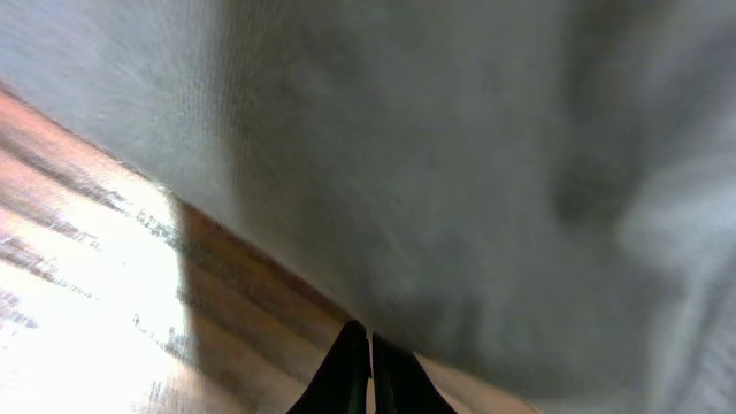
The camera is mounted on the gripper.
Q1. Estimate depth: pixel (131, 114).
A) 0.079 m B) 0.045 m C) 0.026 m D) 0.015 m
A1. A

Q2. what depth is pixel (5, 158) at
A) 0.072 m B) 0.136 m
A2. A

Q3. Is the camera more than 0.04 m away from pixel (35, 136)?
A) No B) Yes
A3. B

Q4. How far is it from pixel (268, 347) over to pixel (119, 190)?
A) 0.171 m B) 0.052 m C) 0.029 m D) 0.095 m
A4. B

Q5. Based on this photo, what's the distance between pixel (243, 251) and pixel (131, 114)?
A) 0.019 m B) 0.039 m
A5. B

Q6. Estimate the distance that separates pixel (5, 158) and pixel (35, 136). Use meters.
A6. 0.007 m

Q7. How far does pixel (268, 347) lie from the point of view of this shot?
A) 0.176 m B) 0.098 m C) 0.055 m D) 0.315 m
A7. B

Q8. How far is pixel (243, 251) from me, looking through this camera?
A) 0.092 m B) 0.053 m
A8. A

